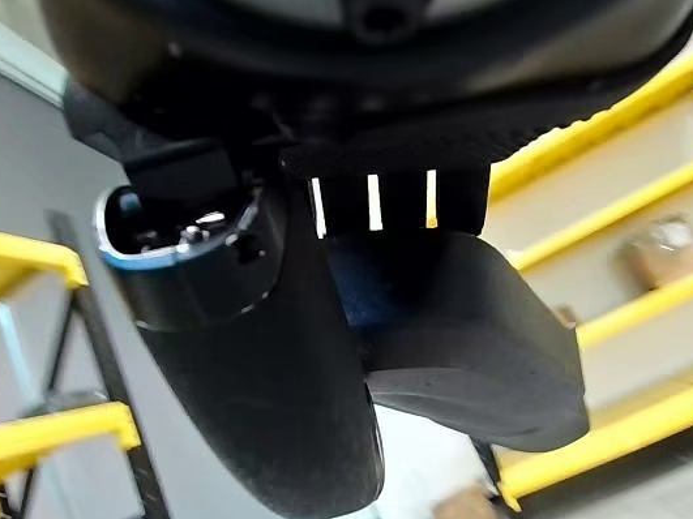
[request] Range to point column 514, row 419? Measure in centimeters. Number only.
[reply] 14.0
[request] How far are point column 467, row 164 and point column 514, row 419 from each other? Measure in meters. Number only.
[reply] 0.103
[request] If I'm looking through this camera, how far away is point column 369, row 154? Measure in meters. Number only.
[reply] 0.072
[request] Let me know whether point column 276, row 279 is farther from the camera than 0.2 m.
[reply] no
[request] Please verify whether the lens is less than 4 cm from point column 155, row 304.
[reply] no
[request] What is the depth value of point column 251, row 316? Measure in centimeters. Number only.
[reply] 7.3
